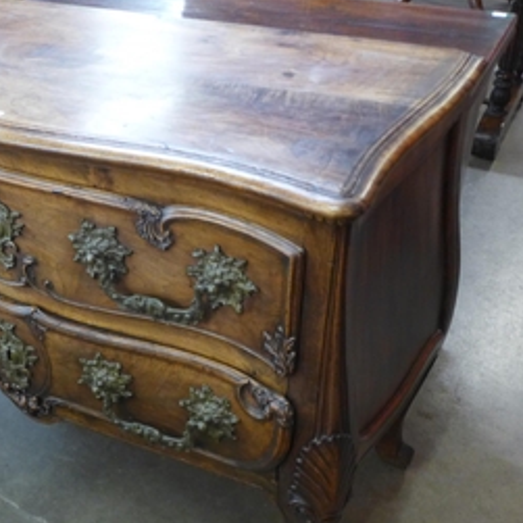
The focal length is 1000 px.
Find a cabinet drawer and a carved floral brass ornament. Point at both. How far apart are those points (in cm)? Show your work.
Cabinet drawer: pixel (78, 244), depth ≈ 166.1 cm
Carved floral brass ornament: pixel (203, 271), depth ≈ 154.9 cm
Gap in the image plane ≈ 20.6 cm
Depth gap = 166.1 - 154.9 = 11.2 cm
Distance = sqrt(gap in the image plane^2 + depth gap^2) = sqrt(20.6^2 + 11.2^2) = 23.4 cm
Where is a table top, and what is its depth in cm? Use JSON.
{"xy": [163, 90], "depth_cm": 166.7}
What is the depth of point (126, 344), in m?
1.755
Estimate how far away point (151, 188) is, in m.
1.529
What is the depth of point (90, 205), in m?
1.609
